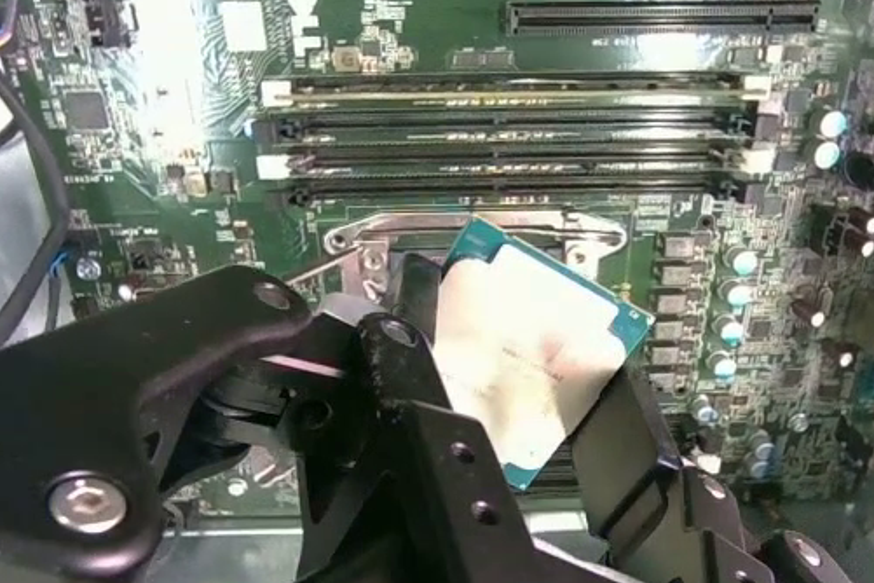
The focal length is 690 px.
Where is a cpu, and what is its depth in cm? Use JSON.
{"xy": [531, 349], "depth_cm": 14.5}
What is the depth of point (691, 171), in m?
0.227
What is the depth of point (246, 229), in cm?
23.5
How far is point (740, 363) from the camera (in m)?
0.265
